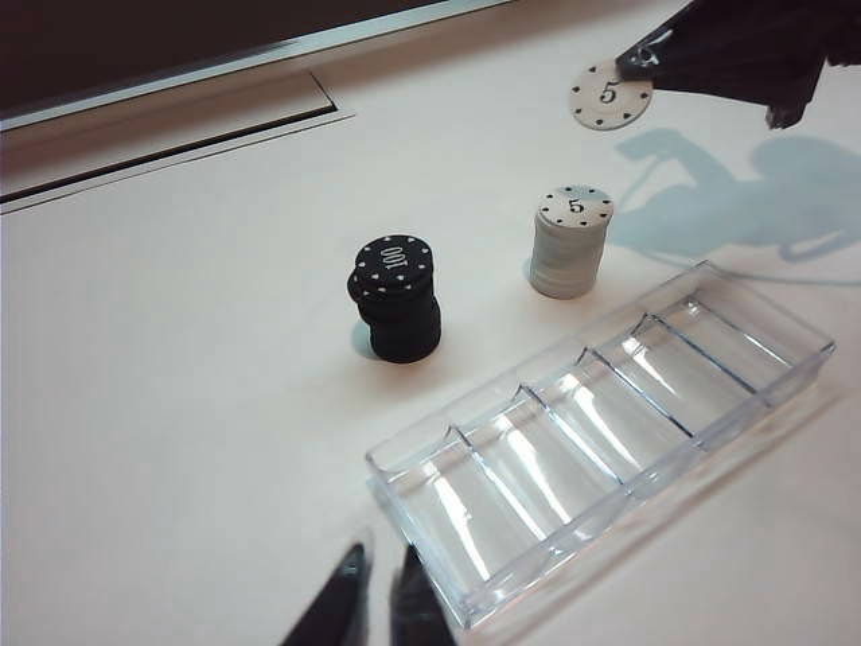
> Measure the width of the chip from the image.
25 millimetres
> How far does the chip lie from the point of view of this shot?
285 millimetres
